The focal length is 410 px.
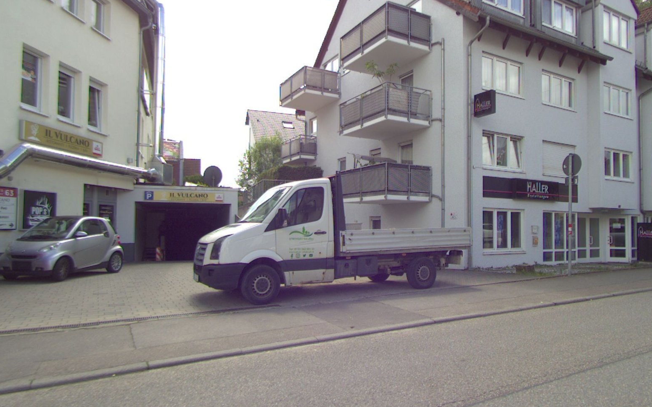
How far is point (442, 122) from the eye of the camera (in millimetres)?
14328

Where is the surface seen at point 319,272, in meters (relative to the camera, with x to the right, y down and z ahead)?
(-0.13, 1.26, 7.86)

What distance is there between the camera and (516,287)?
8.77 meters

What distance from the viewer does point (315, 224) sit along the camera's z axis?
7.91 metres

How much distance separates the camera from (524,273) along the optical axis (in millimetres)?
10719

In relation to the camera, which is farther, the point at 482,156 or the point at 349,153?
the point at 349,153

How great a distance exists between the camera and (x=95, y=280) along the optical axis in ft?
30.3

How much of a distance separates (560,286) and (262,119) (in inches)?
1570

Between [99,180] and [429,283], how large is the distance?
11.5m

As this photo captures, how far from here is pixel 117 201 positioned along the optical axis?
15.7 meters

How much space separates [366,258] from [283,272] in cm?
178

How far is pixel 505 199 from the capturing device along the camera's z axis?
14.6 m

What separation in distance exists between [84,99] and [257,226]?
9.73m

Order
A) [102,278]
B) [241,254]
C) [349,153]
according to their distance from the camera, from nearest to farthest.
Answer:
[241,254] < [102,278] < [349,153]

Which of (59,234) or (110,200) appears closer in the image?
(59,234)

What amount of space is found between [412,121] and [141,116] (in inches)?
515

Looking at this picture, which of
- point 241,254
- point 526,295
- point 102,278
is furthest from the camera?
point 102,278

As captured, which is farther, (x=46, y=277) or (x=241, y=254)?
(x=46, y=277)

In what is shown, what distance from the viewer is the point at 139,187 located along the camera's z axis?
52.6 ft

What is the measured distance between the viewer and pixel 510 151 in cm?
1542

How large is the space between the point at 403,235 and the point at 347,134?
11856 mm

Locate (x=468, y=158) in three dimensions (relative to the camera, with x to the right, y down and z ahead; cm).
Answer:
(473, -145, 1376)

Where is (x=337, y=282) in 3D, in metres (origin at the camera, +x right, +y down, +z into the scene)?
(0.27, 1.75, 9.59)
